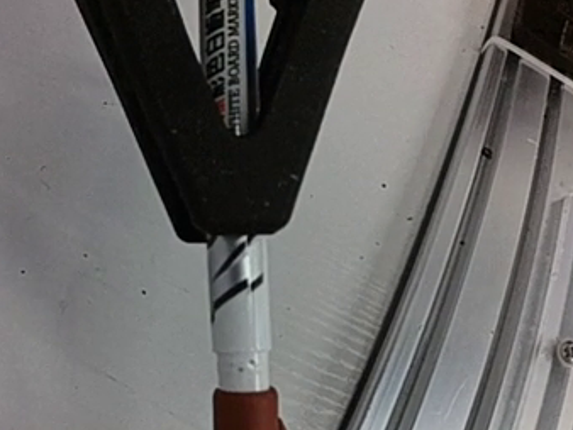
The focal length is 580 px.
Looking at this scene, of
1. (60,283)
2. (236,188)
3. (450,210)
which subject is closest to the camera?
(236,188)

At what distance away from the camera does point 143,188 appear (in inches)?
8.94

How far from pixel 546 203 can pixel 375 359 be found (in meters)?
0.120

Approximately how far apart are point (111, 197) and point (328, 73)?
0.493 ft

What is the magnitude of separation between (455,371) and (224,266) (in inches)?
5.86

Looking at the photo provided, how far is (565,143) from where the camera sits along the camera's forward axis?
0.288 metres

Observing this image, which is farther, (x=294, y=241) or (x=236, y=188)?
(x=294, y=241)

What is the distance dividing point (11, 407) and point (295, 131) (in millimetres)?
150

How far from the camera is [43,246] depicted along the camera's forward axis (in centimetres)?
20.6

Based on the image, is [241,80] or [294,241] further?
[294,241]

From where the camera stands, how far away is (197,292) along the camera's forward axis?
21.2 cm

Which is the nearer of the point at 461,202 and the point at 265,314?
the point at 265,314

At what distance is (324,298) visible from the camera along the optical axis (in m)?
0.223

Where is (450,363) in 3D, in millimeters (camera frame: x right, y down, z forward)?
(63, 56, 211)

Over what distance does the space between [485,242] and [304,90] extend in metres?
0.175

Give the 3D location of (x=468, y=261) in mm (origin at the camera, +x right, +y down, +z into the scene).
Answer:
(77, 19, 236)

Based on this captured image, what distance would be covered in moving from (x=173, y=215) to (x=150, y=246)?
12.2 cm

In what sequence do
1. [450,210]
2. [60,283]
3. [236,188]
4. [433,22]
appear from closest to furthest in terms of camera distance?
[236,188] < [60,283] < [450,210] < [433,22]

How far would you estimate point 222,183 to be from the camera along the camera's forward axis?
8.9 cm

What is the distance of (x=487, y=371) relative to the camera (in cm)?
21.2

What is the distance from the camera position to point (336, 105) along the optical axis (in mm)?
273

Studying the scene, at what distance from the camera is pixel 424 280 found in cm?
22.8

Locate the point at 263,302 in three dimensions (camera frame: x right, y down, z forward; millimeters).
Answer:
(-4, 14, 93)
